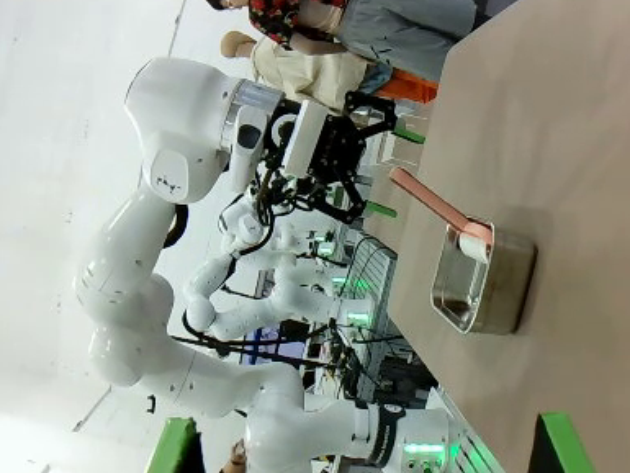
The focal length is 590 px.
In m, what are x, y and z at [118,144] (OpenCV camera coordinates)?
(-1.600, -0.750, 4.606)

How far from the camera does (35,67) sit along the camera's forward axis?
14.193ft

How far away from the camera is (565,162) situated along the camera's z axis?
0.59 meters

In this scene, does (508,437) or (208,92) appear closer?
(508,437)

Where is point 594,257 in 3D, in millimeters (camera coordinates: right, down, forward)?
(249, 17, 488)

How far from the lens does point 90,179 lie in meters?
4.59

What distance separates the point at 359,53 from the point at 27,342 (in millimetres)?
3855

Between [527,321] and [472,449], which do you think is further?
[472,449]

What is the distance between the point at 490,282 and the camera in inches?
23.20

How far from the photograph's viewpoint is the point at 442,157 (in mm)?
1097

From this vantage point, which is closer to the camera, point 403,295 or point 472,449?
point 472,449

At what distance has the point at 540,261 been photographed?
59.7 cm

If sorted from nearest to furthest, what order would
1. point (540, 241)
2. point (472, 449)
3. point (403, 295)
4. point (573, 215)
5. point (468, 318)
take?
1. point (573, 215)
2. point (540, 241)
3. point (468, 318)
4. point (472, 449)
5. point (403, 295)

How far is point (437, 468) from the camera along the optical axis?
106.4 centimetres

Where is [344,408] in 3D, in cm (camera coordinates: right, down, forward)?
(5.3, 32.9, 110.2)

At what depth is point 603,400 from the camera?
0.42m

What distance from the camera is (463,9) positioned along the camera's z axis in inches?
92.47

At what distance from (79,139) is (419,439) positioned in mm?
4207

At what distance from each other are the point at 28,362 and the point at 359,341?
3.65 metres

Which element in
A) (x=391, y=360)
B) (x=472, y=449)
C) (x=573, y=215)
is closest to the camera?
(x=573, y=215)

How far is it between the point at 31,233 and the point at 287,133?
4523mm

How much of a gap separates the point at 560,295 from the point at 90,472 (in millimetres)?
3928

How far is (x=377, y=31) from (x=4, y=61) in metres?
3.48
